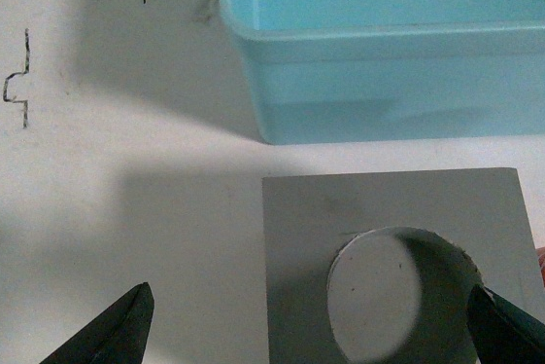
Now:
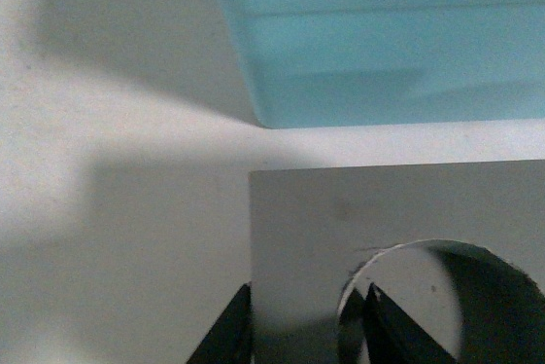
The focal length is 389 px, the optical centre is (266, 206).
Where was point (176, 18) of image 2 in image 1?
[192, 52]
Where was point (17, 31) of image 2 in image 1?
[57, 62]
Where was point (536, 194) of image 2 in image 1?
[472, 193]
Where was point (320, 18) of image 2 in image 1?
[313, 65]
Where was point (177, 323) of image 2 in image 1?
[196, 307]
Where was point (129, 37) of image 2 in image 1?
[153, 67]
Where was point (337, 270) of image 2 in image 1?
[327, 248]
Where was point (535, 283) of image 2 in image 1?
[470, 257]
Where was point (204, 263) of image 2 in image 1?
[218, 257]
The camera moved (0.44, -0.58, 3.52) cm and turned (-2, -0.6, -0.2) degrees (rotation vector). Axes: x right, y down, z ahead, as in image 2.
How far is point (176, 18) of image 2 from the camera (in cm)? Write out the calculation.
In image 1: (192, 52)
Lens distortion: small
Without the rotation = (192, 52) rotated by (2, 0.6, 0.2) degrees = (196, 36)
Disparity in x = 196 - 176 = 20 px
Pixels from centre = 196 - 266 = -70 px
Depth = (focal length * move right - pixels from centre * move ahead) / disparity = (389 * 0.44 - (-70) * 3.52) / 20 = (171.16 - (-246.4)) / 20 = 417.56 / 20 = 20.9 cm
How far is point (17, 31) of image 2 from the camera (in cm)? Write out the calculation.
In image 1: (57, 62)
Lens distortion: small
Without the rotation = (57, 62) rotated by (2, 0.6, 0.2) degrees = (60, 46)
Disparity in x = 60 - 17 = 43 px
Pixels from centre = 60 - 266 = -206 px
Depth = (focal length * move right - pixels from centre * move ahead) / disparity = (389 * 0.44 - (-206) * 3.52) / 43 = (171.16 - (-725.12)) / 43 = 896.28 / 43 = 20.8 cm
